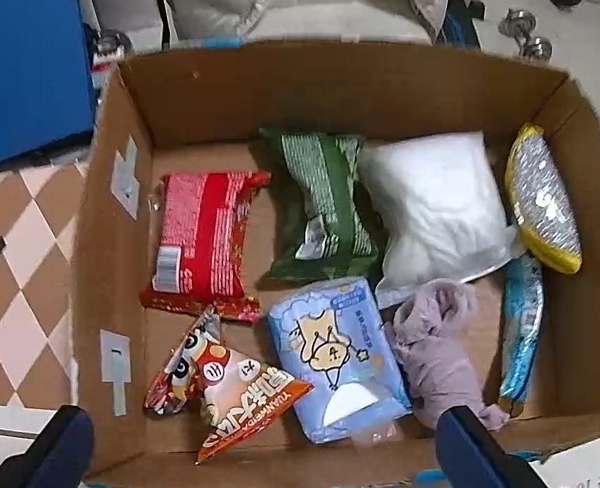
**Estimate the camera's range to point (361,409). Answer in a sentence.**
The range from the camera to point (361,409) is 25.8 cm.

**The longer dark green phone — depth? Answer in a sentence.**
I don't see any longer dark green phone in this image.

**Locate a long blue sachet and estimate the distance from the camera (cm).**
(521,333), 28.2 cm

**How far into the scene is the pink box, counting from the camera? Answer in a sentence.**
I can't answer that: there isn't a pink box in the photo.

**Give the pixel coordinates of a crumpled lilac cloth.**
(436,348)

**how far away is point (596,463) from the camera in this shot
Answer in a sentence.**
The range from the camera to point (596,463) is 28.4 cm.

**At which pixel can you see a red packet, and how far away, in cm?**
(202,241), 27.7 cm

